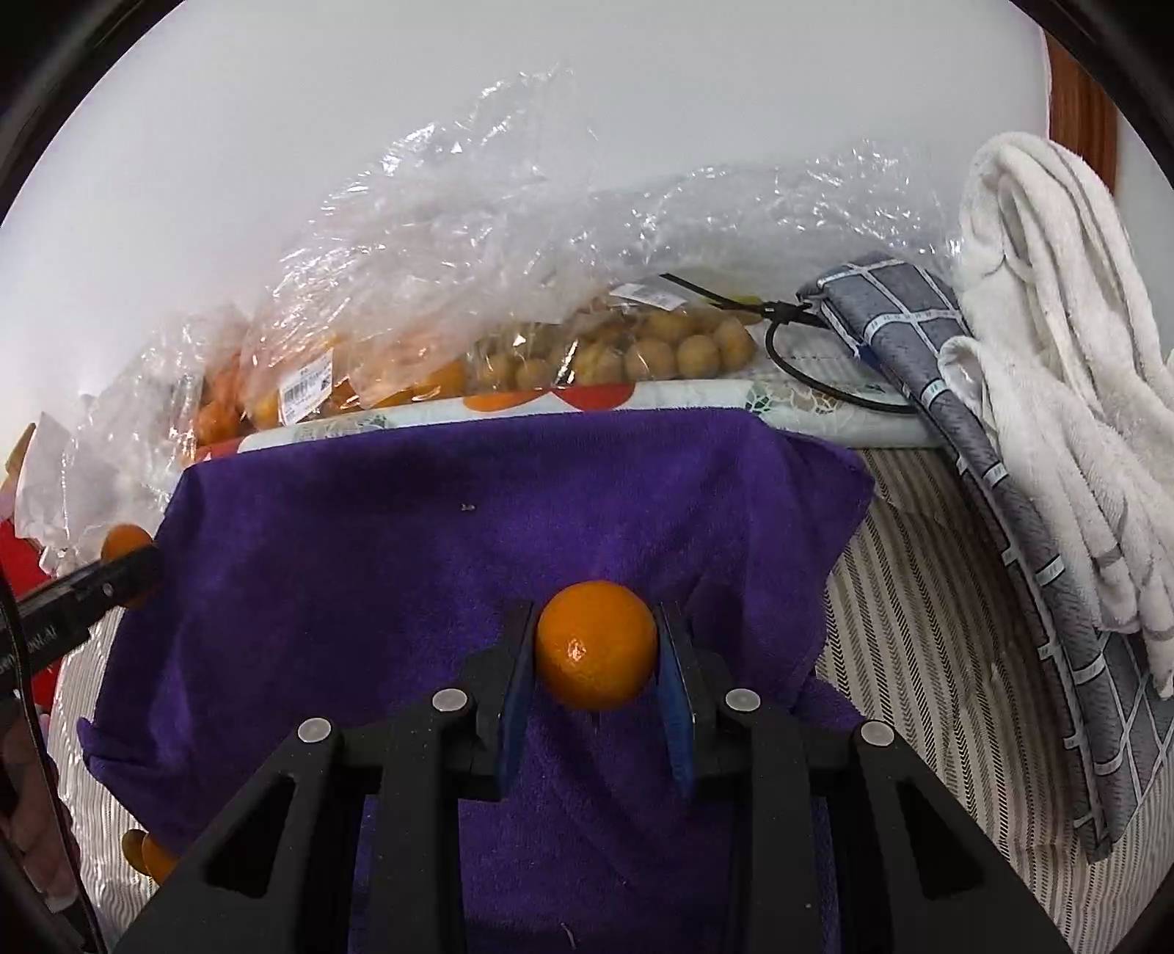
Q: The purple towel at (x=336, y=577) should sit in the middle of the final image. Trimming is not allowed, only adding canvas: which side, left or right?
A: Left.
Q: Viewed in portrait after an anticlockwise quarter-turn, does the grey checked cloth at (x=886, y=306) lie toward the bottom or top?
A: Top.
